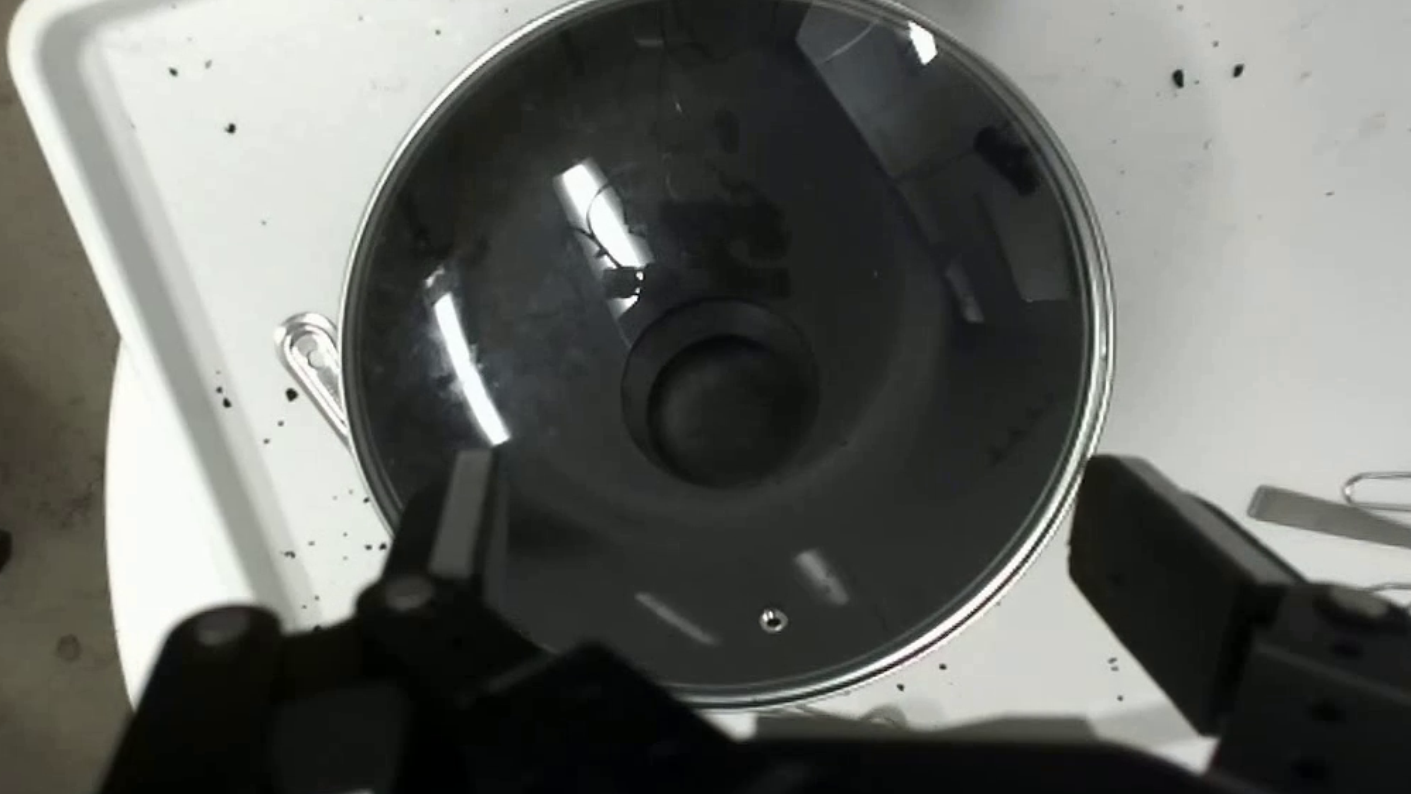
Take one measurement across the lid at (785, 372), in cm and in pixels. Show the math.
True size ≈ 24.7 cm
Endpoints: (449, 94), (1019, 566)
Apparent size = sqrt((1019 - 449)^2 + (566 - 94)^2) = 740 px
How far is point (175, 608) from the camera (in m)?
0.521
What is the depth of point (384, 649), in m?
0.108
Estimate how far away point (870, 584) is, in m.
0.392
